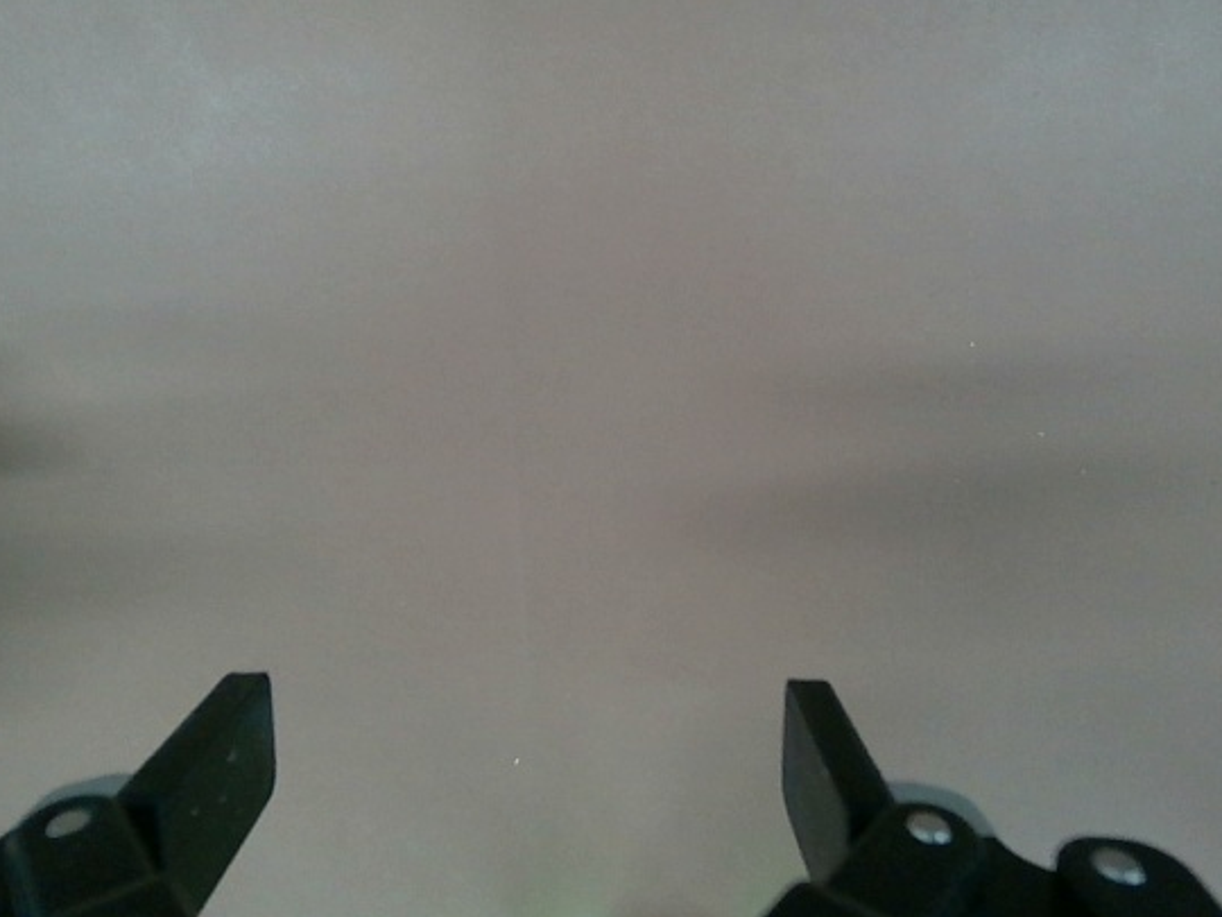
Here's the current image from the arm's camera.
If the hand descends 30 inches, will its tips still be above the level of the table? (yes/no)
no
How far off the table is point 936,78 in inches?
around 0.0 inches
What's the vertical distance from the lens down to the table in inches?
around 21.8 inches
